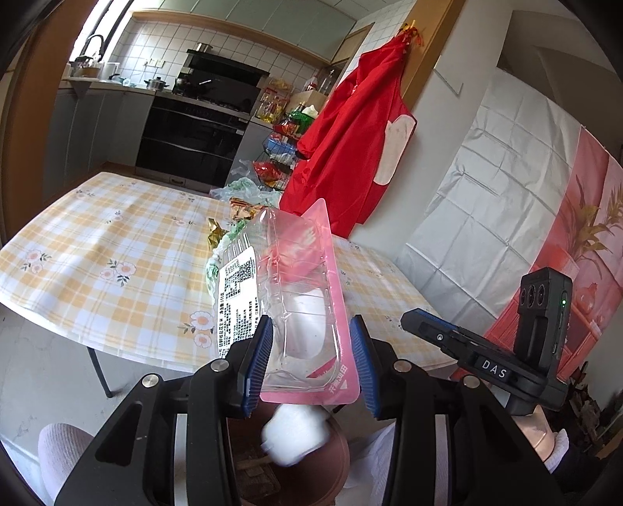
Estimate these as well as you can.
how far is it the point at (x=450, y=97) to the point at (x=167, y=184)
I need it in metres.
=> 2.140
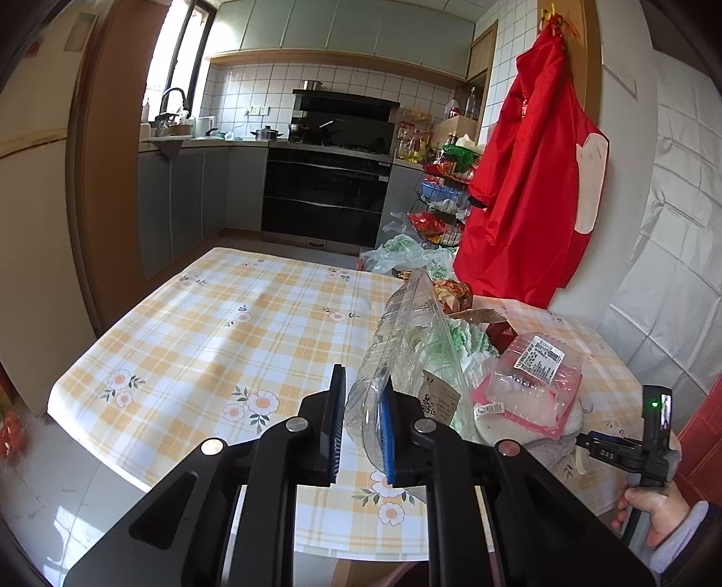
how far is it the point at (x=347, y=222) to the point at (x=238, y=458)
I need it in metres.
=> 2.051
